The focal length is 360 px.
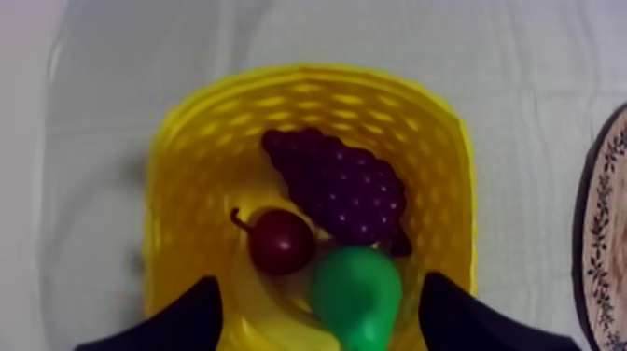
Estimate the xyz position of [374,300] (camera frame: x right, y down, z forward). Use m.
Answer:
(0.041, 0.081, 0.230)

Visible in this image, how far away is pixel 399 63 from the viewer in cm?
31.2

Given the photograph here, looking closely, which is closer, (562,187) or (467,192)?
(467,192)

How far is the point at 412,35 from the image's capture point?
1.026ft

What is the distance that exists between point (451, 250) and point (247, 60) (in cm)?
25.0

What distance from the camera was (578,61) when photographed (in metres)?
0.290

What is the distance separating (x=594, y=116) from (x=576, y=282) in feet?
0.552

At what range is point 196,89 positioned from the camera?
0.335 m

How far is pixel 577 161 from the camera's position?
281 mm

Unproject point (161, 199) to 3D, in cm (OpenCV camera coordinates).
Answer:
(-9.5, 1.3, 21.2)

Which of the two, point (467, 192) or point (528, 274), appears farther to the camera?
point (528, 274)

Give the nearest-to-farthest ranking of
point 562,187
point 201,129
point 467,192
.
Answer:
point 467,192, point 201,129, point 562,187

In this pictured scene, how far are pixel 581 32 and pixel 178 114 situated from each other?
0.407m

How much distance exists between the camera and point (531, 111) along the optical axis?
0.294 metres

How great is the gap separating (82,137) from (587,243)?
0.534 metres

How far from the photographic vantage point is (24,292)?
0.301 meters

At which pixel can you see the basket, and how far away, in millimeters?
(177,149), 223 millimeters

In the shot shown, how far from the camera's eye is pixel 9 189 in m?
0.299

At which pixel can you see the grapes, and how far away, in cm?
[341,187], 25.7 cm
